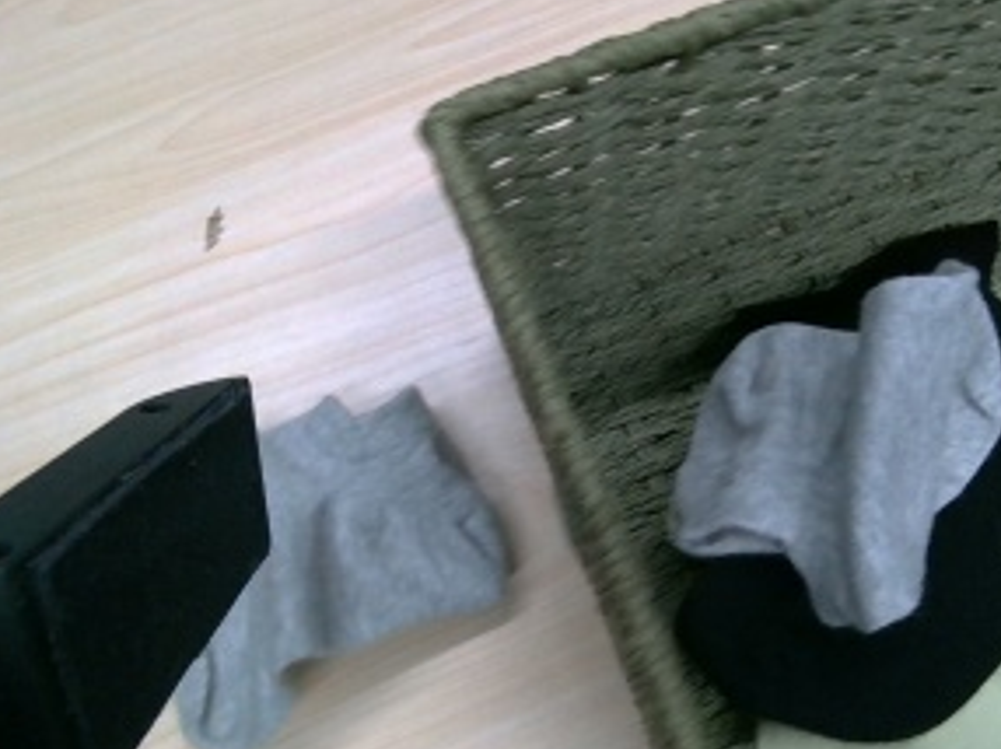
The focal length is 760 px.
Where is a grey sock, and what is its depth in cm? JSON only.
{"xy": [848, 418], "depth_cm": 18.9}
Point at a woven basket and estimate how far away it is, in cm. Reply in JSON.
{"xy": [691, 169], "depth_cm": 20.4}
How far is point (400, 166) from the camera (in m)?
0.276
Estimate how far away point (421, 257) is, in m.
0.269
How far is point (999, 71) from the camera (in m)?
0.217
